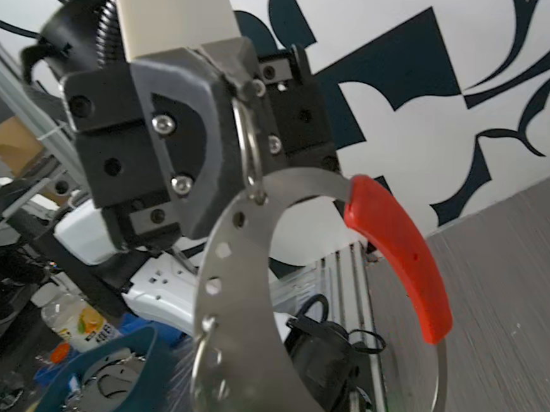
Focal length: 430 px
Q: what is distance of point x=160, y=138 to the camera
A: 16.5 cm
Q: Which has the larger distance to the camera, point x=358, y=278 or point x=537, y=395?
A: point x=358, y=278
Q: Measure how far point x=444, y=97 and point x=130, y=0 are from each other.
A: 55.0 cm
